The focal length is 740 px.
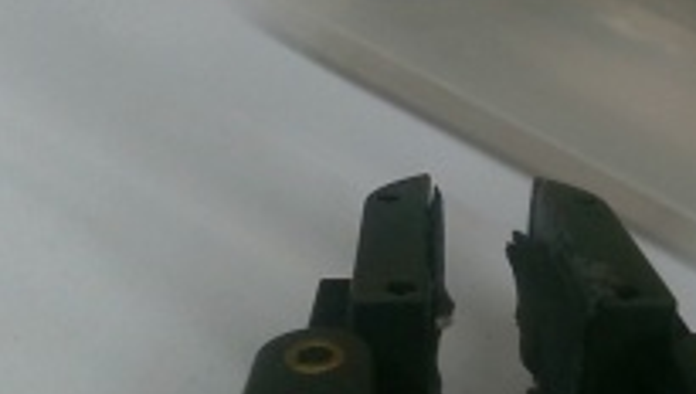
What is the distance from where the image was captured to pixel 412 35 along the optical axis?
136 mm

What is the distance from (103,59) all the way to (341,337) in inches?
4.52

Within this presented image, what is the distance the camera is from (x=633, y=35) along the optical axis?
108 millimetres

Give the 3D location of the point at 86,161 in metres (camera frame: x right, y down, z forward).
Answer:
(-0.052, -0.007, 0.152)

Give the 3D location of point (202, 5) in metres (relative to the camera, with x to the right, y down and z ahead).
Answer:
(-0.034, -0.045, 0.177)

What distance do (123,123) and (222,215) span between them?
0.101 feet

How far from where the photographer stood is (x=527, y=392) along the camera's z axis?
0.409ft

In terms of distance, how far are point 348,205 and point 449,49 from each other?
0.04m

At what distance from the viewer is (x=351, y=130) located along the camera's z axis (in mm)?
159

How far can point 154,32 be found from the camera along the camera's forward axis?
0.564ft

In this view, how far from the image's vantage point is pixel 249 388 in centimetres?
6.8

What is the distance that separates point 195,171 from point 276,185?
17 millimetres

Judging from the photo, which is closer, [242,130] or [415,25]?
[415,25]

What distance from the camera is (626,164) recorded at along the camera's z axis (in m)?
0.13

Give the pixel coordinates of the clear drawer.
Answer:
(639,1)

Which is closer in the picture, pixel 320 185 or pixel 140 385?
pixel 140 385

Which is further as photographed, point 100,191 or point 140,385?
point 100,191

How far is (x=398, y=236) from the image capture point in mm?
89
